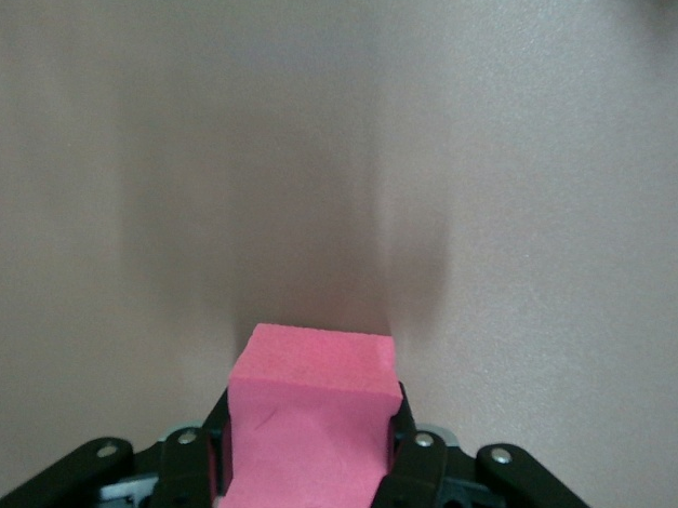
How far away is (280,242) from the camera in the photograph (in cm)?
18.7

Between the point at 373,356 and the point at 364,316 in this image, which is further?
the point at 364,316

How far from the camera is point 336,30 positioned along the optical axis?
0.173m

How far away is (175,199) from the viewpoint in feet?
0.630

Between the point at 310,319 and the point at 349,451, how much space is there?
68 mm

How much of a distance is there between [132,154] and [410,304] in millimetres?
143

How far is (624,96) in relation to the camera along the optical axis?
15.8cm

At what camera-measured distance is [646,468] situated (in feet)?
0.563

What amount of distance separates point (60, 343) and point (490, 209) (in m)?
0.216

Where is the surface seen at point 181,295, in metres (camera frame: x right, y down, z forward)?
(-0.074, 0.020, 0.197)

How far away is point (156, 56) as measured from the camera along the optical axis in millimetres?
186

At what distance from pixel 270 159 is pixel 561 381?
156mm

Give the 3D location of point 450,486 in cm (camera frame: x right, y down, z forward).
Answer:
(2.8, 5.9, 10.4)

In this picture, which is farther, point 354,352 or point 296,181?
point 296,181

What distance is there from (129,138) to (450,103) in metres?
0.143

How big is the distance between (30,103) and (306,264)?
0.498ft

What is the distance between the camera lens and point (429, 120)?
0.171 m

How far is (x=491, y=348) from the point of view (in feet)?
0.580

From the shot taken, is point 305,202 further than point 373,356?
Yes

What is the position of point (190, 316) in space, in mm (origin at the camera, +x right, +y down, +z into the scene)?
(-70, 29, 197)

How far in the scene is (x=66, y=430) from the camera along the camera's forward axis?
215mm
